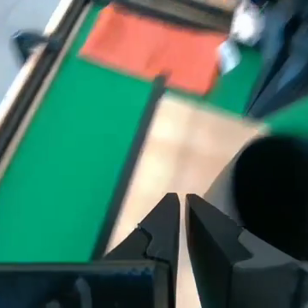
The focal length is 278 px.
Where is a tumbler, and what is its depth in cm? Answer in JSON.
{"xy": [300, 201], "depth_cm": 16.0}
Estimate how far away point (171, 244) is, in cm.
6.5
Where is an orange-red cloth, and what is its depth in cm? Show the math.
Location: (155, 46)
Edge pixels: (91, 32), (218, 64)
Size in pixels = sqrt((218 - 91)^2 + (64 - 32)^2) = 131 px
True size: about 23.0 cm
Distance = focal length * true size / size in pixels = 278 * 23.0 / 131 = 48.8 cm
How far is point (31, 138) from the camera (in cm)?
41.7
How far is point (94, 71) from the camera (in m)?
0.470
